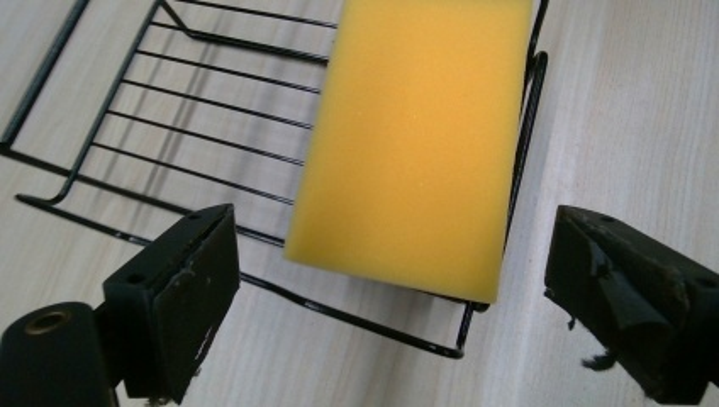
[request] How much more distant than the yellow sponge at x=416, y=144 is the spot at x=624, y=112 in cm? Leave out the unit.
[reply] 5.5
[request] Depth reading at the spot at x=533, y=326 in cm? Leave out the unit.
[reply] 16.8
[request] Need to know the nearer one: the spot at x=377, y=243 or the spot at x=224, y=182.
[reply] spot at x=377, y=243
[request] Checking: how far is the spot at x=355, y=385 from my camera right now in cm? Leave out the unit.
[reply] 17.3
[request] Distance of the spot at x=187, y=307 from the lens in cm? Leave out the unit.
[reply] 7.0
[request] How far away does the spot at x=421, y=390 sit from the point where this was shot in cm? Leave out the unit.
[reply] 16.9
